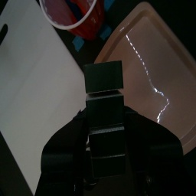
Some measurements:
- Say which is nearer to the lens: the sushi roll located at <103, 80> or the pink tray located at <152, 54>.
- The sushi roll.
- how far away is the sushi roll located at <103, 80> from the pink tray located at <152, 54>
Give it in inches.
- 7in.
